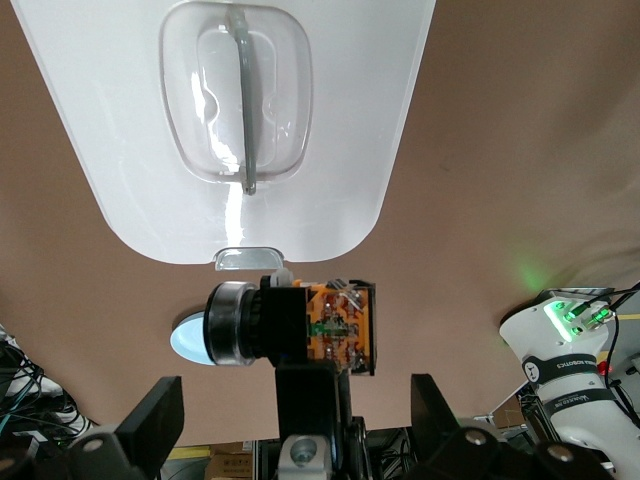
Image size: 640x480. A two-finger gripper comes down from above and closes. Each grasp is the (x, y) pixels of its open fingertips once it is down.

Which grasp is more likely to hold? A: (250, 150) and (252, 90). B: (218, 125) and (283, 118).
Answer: B

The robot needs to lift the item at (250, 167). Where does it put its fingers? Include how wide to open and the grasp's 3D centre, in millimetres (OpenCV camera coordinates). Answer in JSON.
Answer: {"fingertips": [[226, 109], [273, 108]], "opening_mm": 31, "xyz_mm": [-47, -87, 253]}

